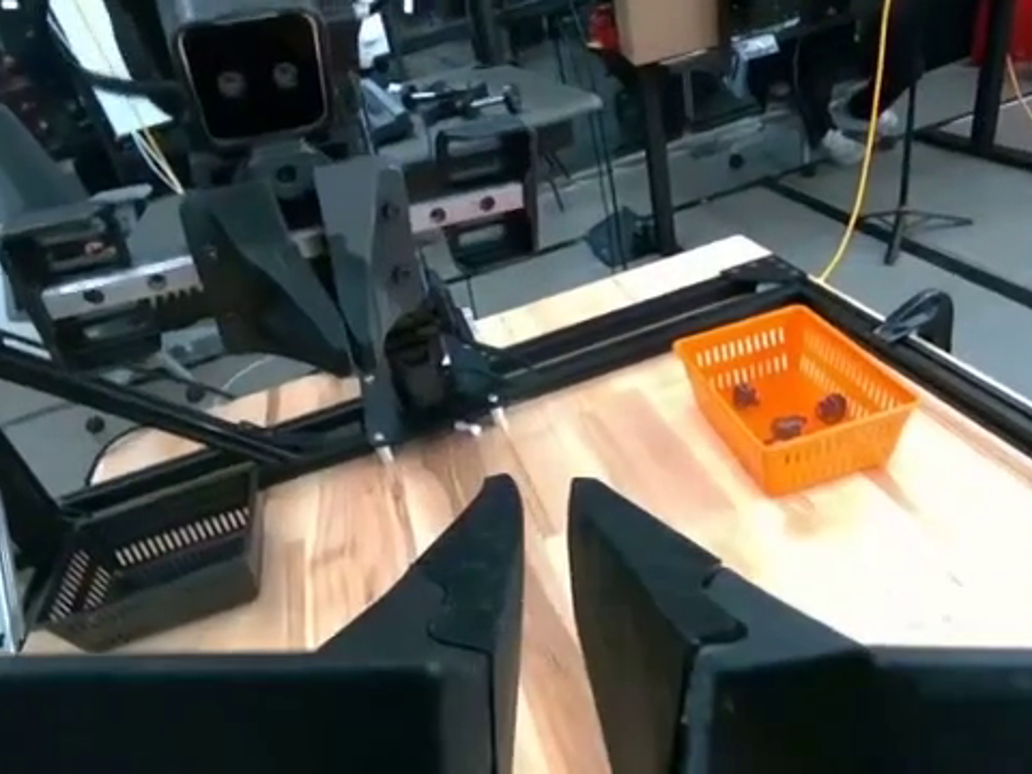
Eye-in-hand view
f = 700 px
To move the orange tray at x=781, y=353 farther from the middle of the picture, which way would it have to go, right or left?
right
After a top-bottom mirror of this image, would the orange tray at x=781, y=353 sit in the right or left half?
right
